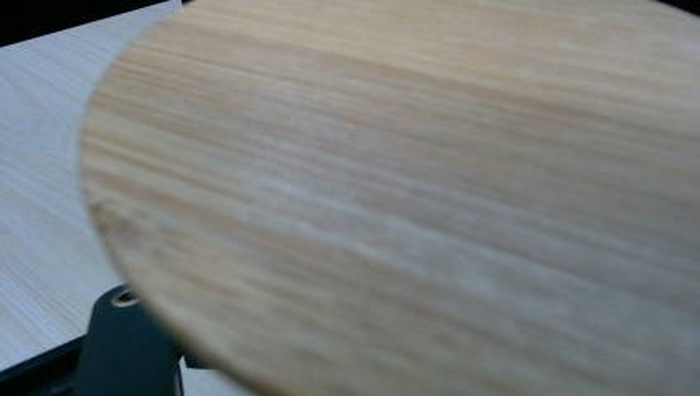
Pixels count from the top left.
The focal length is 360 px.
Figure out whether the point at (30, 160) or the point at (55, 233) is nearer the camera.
the point at (55, 233)
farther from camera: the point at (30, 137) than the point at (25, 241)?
yes
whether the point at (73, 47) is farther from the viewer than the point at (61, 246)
yes
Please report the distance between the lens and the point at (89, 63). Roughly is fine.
approx. 16 in
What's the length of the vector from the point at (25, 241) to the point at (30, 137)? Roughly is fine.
approx. 5 in
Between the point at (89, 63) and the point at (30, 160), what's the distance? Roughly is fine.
approx. 7 in
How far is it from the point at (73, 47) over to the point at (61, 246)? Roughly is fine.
approx. 13 in
